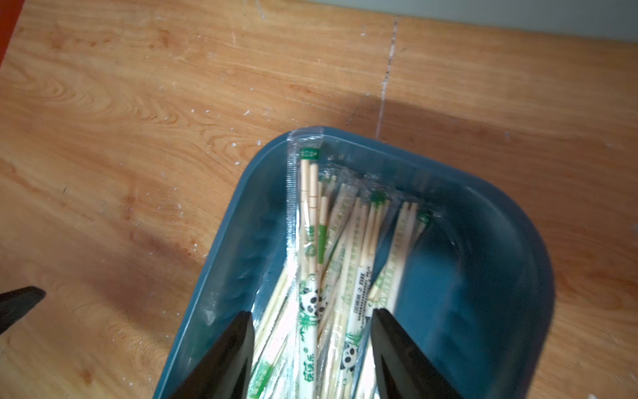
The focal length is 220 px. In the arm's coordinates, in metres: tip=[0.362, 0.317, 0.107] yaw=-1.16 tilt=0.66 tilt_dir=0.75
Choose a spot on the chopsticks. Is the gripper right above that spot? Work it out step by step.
Chopsticks: pixel (312, 241)
Where the gripper would land: (340, 281)
Offset right in the picture: about -0.017 m
Offset up in the picture: about 0.028 m
Picture right, in the arm's axes = (cos(yaw), sin(yaw)) = (cos(-1.16), sin(-1.16)) = (0.399, -0.917)
Picture up, in the arm's axes = (-sin(yaw), cos(yaw)) = (0.917, 0.399)
Move = offset right * picture right + offset up * picture up = -0.017 * (0.399, -0.917) + 0.028 * (0.917, 0.399) = (0.019, 0.027) m
Target = tip + move = (0.362, 0.317) + (0.019, 0.027) = (0.381, 0.344) m
Distance to move = sqrt(0.019^2 + 0.027^2) = 0.033 m
Lined up (within 0.02 m)? 0.033 >= 0.02, so no
